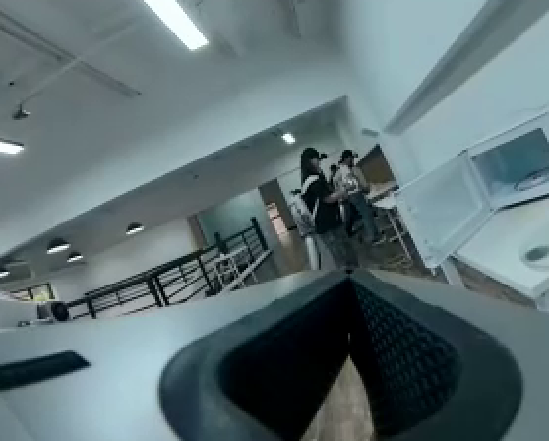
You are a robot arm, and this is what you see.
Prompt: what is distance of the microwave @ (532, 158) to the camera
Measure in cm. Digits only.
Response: 86

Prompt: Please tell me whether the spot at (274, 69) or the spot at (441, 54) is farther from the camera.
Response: spot at (274, 69)

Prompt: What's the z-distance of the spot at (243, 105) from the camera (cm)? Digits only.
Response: 369

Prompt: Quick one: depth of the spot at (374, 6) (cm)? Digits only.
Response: 167

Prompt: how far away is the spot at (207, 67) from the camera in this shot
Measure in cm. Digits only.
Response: 374

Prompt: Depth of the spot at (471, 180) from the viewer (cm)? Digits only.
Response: 88

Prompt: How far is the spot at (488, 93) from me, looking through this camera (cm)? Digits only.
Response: 119

